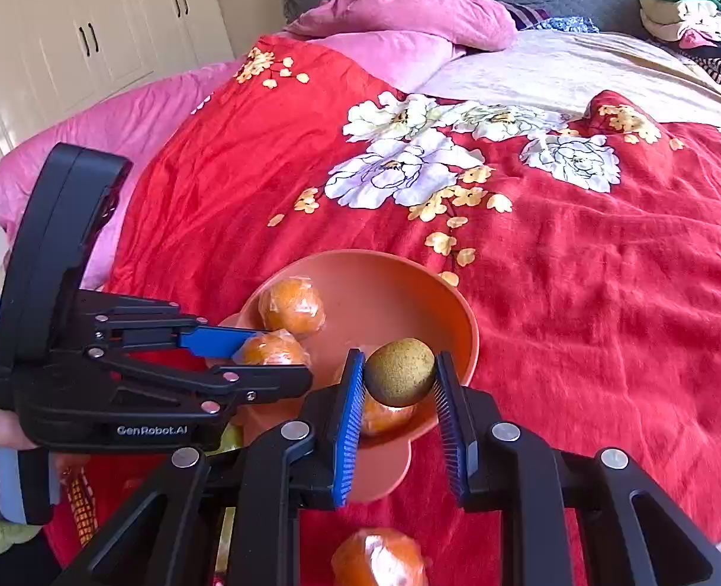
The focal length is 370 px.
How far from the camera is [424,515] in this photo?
0.14m

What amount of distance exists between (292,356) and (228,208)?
0.26 metres

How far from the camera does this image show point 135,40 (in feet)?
5.21

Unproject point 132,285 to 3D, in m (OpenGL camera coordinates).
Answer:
(-0.263, 0.005, -0.359)

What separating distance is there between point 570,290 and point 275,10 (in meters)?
2.66

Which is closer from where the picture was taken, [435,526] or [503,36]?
[435,526]

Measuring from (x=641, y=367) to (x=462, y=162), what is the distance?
0.854ft

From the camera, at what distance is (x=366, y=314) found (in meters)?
0.23

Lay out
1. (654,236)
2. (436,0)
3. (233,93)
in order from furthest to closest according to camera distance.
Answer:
1. (436,0)
2. (233,93)
3. (654,236)

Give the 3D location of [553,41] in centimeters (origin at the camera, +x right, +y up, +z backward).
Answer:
(63.6, 85.7, -88.5)

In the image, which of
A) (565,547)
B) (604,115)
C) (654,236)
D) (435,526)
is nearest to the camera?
(565,547)

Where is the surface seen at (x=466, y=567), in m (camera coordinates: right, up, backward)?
(0.040, -0.116, -0.115)

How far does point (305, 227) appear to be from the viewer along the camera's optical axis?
0.31m

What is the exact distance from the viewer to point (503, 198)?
0.26 m

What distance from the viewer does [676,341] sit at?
0.15 m

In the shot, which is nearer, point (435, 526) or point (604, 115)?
point (435, 526)

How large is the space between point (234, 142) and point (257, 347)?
0.30 meters

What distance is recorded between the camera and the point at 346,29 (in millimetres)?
697

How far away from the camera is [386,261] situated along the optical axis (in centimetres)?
23.9

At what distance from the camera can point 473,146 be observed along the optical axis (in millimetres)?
358

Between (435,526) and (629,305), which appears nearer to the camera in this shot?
(435,526)

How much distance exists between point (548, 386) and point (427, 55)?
71.3cm

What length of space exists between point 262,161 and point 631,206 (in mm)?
396
